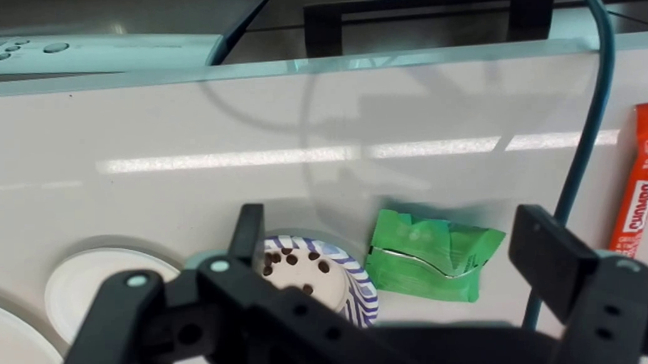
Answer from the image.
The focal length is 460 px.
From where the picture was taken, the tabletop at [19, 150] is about 348 mm away.
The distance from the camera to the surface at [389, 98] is 329 mm.
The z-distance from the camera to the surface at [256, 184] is 363 mm.
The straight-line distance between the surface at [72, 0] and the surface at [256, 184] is 944 mm.
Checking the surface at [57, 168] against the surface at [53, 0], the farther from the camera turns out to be the surface at [53, 0].
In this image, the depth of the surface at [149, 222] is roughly 380 mm.
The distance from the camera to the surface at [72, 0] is 1024 mm.
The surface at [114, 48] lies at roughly 399 mm from the camera.
